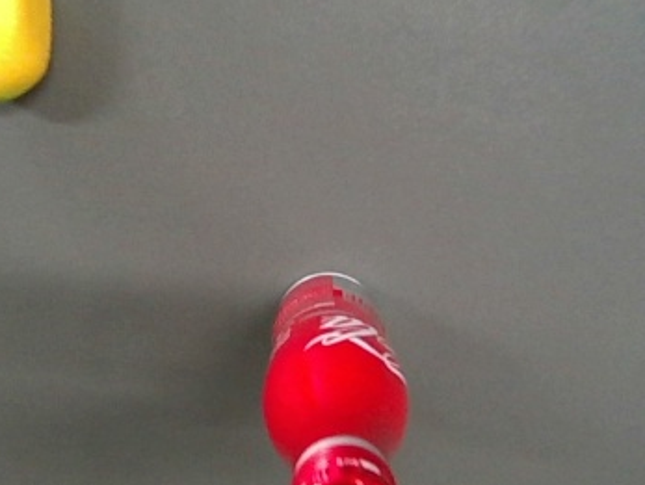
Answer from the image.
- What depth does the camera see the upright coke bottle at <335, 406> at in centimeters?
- 20.2 cm
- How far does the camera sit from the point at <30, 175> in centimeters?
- 33.2 cm
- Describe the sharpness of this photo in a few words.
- Slightly soft and grainy.
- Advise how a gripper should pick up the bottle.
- Close the gripper gently around the sides of its body and keep it upright while lifting.
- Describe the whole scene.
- A red bottle with white lettering stands on a plain grey surface, seen from above and cut off by the bottom edge of the photo. Part of a yellow object shows in the top left corner. The rest of the surface is empty apart from soft shadows.
